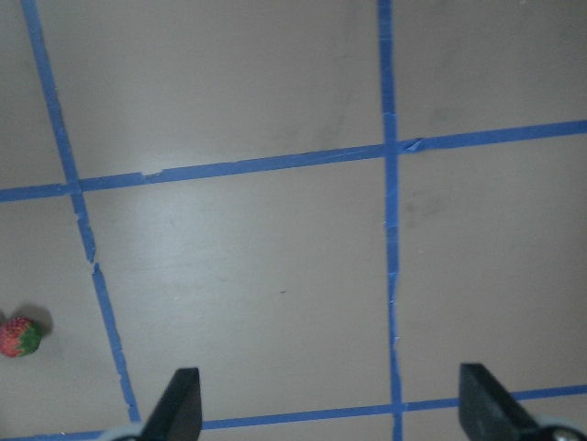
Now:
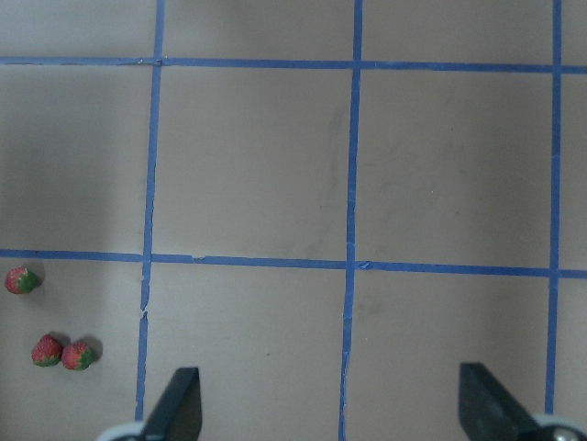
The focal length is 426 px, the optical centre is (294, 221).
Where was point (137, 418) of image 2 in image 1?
[125, 394]
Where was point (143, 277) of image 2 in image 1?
[77, 216]
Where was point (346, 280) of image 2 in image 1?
[386, 173]
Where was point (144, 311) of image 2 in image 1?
[94, 263]
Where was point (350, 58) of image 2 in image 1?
out of view
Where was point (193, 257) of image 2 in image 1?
[145, 175]
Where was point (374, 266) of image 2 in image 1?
[428, 145]
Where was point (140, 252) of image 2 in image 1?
[62, 180]
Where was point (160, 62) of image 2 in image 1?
out of view
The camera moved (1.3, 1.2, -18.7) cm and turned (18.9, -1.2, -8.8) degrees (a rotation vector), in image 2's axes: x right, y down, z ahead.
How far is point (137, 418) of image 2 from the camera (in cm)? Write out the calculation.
In image 1: (125, 394)
Lens distortion: small
With the camera's turn undone = (125, 394) rotated by (-18.9, 1.2, 8.8) degrees = (59, 551)
Parallax in y = 551 - 418 = 133 px
Pixels from centre = 551 - 221 = 330 px
Depth = (focal length · move down - pixels from centre · move ahead) / parallax = (426 · 1.2 - 330 · (-18.7)) / 133 = (511.2 - (-6171)) / 133 = 6682.2 / 133 = 50.2 cm
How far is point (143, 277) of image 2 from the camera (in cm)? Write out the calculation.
In image 1: (77, 216)
Lens distortion: small
With the camera's turn undone = (77, 216) rotated by (-18.9, 1.2, 8.8) degrees = (72, 325)
Parallax in x = 72 - 143 = -71 px
Pixels from centre = 72 - 294 = -222 px
Depth = (focal length · move right - pixels from centre · move ahead) / parallax = (426 · 1.3 - (-222) · (-18.7)) / (-71) = (553.8 - 4151.4) / (-71) = -3597.6 / (-71) = 50.7 cm
